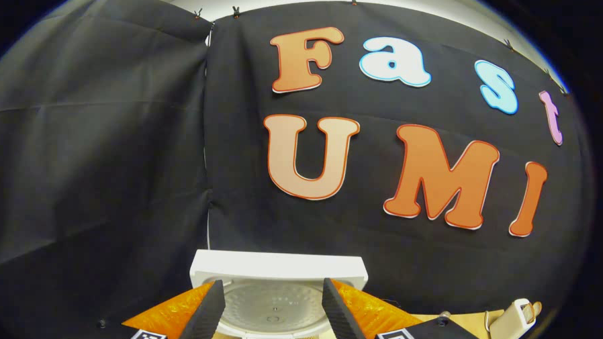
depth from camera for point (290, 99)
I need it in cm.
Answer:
It's roughly 73.6cm from the lens.
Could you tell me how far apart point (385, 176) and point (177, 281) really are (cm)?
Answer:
They're about 93.8cm apart.
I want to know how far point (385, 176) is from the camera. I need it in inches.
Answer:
About 23.9in.
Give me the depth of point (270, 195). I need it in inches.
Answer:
Maybe 31.4in.
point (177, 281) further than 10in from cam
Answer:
Yes.
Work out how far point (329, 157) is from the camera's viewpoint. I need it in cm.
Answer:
I'd estimate 68.4cm.
